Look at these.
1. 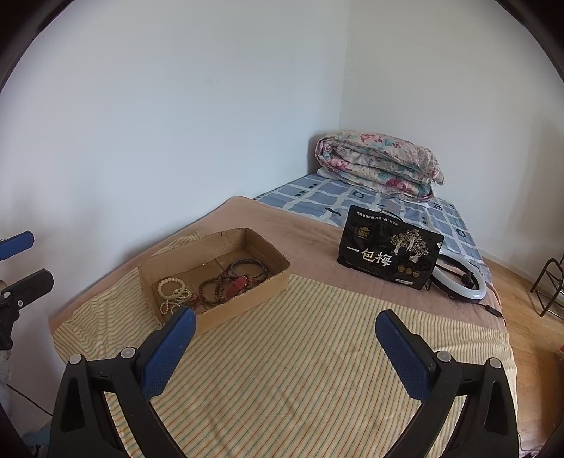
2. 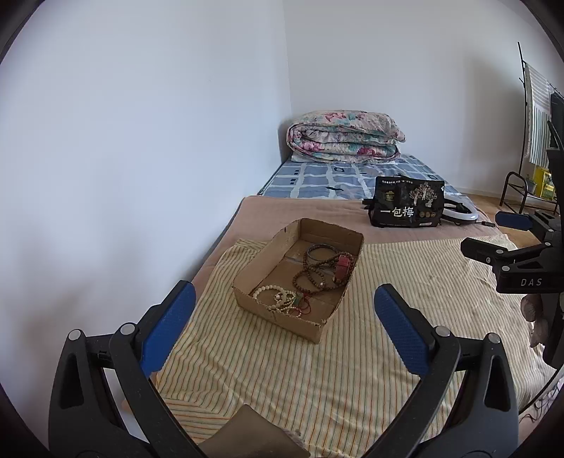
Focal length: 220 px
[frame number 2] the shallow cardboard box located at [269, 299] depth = 382 mm
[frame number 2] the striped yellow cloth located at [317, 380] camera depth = 248 mm
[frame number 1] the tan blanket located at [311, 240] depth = 597 mm
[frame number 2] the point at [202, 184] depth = 512 mm
